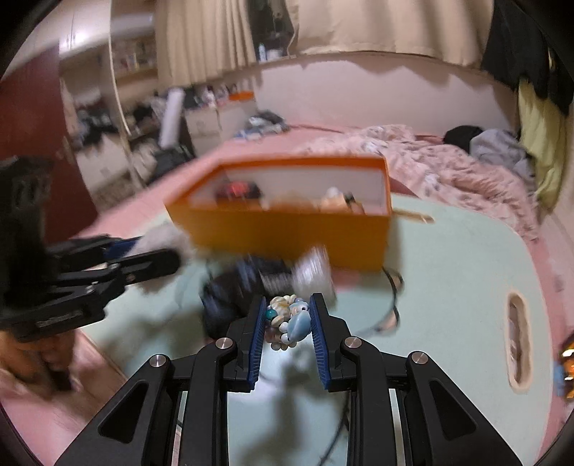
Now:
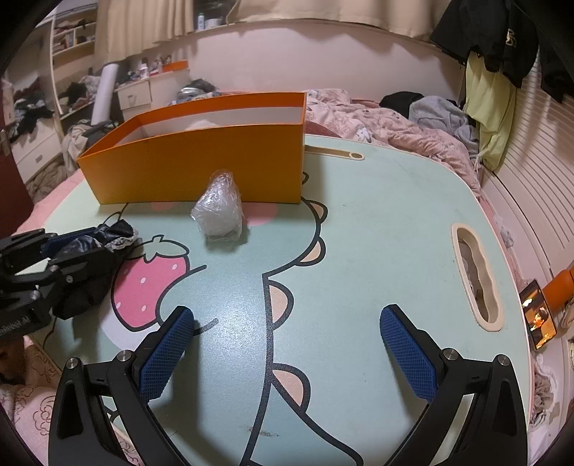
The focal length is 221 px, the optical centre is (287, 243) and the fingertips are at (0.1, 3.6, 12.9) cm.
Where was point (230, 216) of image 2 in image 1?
[324, 289]
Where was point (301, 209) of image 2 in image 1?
[381, 278]
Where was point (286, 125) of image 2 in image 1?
[376, 217]
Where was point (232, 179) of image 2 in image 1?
[326, 255]
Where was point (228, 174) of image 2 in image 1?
[322, 249]
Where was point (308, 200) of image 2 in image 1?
[387, 269]
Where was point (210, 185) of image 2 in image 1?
[307, 260]
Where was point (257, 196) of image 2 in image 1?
[344, 265]
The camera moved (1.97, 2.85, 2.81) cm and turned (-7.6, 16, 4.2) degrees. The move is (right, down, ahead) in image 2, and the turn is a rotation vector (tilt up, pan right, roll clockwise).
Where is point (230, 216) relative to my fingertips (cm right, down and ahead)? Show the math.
Same point in image 1: (324, 289)
Lens distortion: small
With the camera's turn undone = (324, 289) rotated by (7.6, -16, -4.2) degrees = (264, 258)
Disparity in y = 258 - 216 = 42 px
Pixels from centre = 258 - 243 = 15 px
Depth = (focal length × move down - pixels from centre × move ahead) / disparity = (221 × 2.85 - 15 × 2.81) / 42 = (629.85 - 42.15) / 42 = 587.7 / 42 = 14.0 cm
Right of the camera = (x - centre x) × depth / focal length = (230 - 287) × 14.0 / 221 = -3.6 cm
Down from the camera = (y - centre y) × depth / focal length = (216 - 243) × 14.0 / 221 = -1.7 cm
From the fingertips = (right, down, depth) - fingertips = (-3.6, -1.7, 14.0) - (0.1, 3.6, 12.9) = (-3.7, -5.3, 1.1) cm
Between the fingers? no
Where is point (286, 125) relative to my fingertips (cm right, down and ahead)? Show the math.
Same point in image 1: (376, 217)
Lens distortion: too large to triangulate
Depth by eye ≈ 12.6 cm
Right of the camera ≈ -0.1 cm
Down from the camera ≈ -7.5 cm
From the fingertips = (right, down, depth) - fingertips = (-0.1, -7.5, 12.6) - (0.1, 3.6, 12.9) = (-0.2, -11.1, -0.3) cm
Between the fingers? no
